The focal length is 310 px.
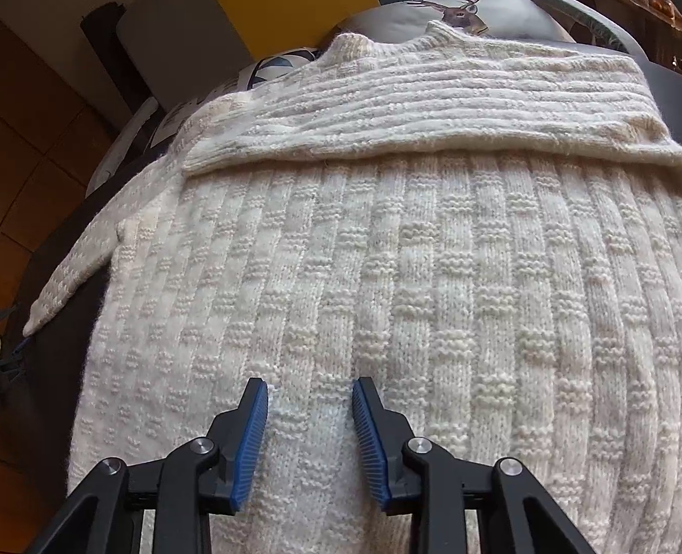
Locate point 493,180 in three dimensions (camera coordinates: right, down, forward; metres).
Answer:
(0.082, -0.053, 0.149)

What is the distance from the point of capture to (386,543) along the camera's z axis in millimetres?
81

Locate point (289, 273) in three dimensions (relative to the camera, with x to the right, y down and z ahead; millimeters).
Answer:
(-26, -2, 160)

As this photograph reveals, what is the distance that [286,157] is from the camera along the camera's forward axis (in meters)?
0.202

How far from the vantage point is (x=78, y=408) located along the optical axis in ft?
0.518

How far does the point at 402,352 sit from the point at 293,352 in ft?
0.157

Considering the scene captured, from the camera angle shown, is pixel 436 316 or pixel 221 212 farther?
pixel 221 212

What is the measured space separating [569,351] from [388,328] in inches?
3.05

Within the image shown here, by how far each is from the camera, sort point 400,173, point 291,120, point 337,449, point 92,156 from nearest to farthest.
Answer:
point 337,449 < point 400,173 < point 291,120 < point 92,156

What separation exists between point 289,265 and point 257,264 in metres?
0.020

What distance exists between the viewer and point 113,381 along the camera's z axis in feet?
0.516

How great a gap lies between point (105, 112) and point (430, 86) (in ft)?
5.271

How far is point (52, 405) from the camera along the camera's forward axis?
0.215 meters

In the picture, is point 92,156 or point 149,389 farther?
point 92,156

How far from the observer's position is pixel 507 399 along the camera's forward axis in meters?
0.097

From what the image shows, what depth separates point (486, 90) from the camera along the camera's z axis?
0.175 meters

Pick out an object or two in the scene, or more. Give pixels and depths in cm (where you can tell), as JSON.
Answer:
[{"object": "cream knit sweater", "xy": [417, 303], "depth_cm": 13.0}, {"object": "deer", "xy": [460, 11]}]

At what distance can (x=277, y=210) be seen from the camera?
0.188m
